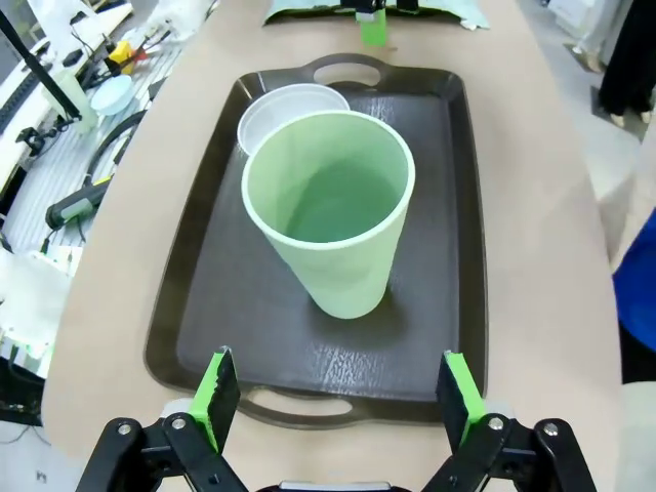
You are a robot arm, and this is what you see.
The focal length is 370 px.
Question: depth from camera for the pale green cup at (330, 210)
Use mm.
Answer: Close to 272 millimeters.

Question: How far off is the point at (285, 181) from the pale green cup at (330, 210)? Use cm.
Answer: Just about 5.6 centimeters.

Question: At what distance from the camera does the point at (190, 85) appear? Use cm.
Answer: Approximately 49.9 centimeters.

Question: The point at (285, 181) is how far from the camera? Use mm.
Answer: 226 millimeters, roughly.

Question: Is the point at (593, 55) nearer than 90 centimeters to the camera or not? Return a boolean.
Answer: false

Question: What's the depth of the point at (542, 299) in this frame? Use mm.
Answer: 302 millimeters.

